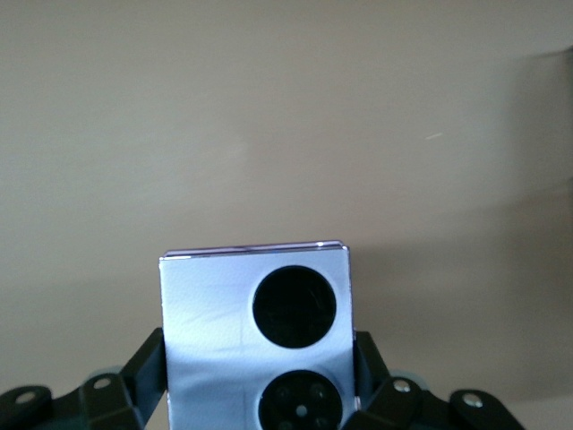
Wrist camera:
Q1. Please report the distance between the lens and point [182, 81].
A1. about 34.3 centimetres

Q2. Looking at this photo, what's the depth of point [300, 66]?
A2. about 34.8 centimetres

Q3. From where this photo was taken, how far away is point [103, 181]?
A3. about 34.3 centimetres

